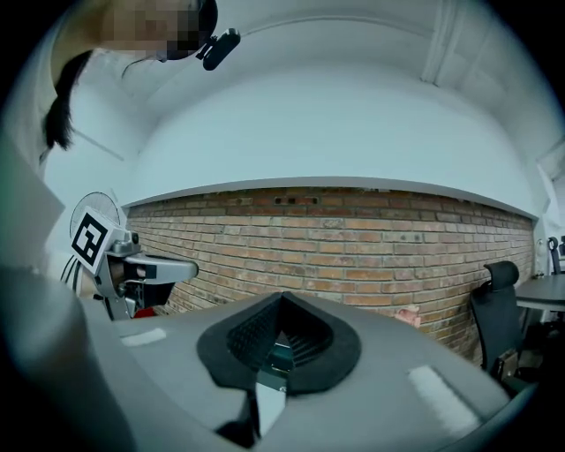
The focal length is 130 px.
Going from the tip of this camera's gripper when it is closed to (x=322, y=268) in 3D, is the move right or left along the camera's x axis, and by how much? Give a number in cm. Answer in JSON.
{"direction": "right", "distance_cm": 19.5}

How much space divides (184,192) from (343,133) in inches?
42.35

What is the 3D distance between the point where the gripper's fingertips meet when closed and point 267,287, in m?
0.596

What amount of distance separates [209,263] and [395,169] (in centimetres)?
112.0

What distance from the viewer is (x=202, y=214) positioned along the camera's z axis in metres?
0.851

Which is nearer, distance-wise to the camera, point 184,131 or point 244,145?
point 244,145

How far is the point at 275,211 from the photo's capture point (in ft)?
2.360

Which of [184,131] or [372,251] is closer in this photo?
[372,251]

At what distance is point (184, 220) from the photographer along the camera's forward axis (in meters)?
0.891

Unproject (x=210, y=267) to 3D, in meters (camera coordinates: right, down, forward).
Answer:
(-0.443, 0.254, 0.745)

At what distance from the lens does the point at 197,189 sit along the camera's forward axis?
29.79 inches

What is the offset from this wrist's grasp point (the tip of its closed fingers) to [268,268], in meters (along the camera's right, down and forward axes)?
(-0.064, 0.162, 0.555)

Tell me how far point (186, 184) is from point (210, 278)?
63.7cm

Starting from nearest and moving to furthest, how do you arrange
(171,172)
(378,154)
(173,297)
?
(378,154) → (173,297) → (171,172)

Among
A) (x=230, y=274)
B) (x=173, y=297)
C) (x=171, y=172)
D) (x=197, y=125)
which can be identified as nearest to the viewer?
(x=230, y=274)

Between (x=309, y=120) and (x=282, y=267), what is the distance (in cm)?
82.5

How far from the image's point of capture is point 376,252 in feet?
1.830

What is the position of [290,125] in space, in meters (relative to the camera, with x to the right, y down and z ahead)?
(0.042, -0.581, 0.663)

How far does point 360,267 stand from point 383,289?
0.537ft

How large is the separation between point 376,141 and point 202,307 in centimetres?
137.6

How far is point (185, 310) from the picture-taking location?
2.392 feet

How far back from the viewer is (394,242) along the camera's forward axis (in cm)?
54.5

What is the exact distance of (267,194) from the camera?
2.472 feet

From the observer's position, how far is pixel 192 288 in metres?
0.748

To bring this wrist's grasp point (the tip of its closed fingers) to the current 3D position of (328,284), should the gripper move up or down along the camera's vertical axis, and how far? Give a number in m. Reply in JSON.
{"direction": "down", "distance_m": 0.219}

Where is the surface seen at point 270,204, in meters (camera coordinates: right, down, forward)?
(-0.068, -0.124, 0.736)
